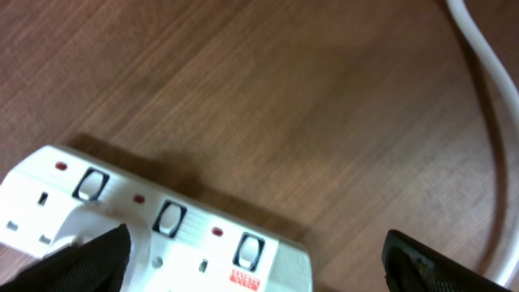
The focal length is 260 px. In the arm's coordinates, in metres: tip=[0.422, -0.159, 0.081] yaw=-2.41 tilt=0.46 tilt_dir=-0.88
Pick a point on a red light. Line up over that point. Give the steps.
Red light: pixel (62, 166)
Going straight down, the gripper lands at: (254, 198)
Gap right in the picture ≈ -0.124 m
Gap up in the picture ≈ 0.022 m
Picture right, in the arm's axes = (cos(yaw), sin(yaw)) = (cos(-2.41), sin(-2.41)) = (-0.744, -0.668)
Picture up, in the arm's axes = (-sin(yaw), cos(yaw)) = (0.668, -0.744)
Move = gap right × picture right + gap up × picture up = -0.124 × (-0.744, -0.668) + 0.022 × (0.668, -0.744) = (0.107, 0.066) m
Goal = tip + move = (0.422, -0.159) + (0.107, 0.066) = (0.529, -0.093) m
Length of the move = √(0.107² + 0.066²) = 0.126 m
Lined up before moving (within 0.02 m)? 0.126 ≥ 0.02, so no
